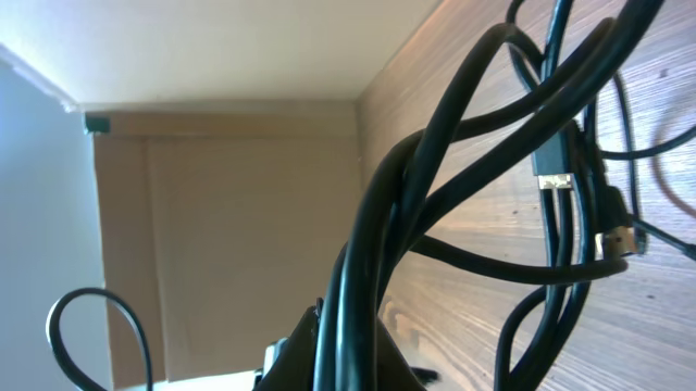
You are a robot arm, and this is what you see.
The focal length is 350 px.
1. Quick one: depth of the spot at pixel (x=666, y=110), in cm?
27.5 cm
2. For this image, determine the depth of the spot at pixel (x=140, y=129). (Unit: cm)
97.7 cm
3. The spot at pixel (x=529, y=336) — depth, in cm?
43.5 cm
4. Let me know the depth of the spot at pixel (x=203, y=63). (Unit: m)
0.760 m
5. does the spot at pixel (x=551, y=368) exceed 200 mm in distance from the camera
yes
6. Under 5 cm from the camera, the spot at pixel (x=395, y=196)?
no
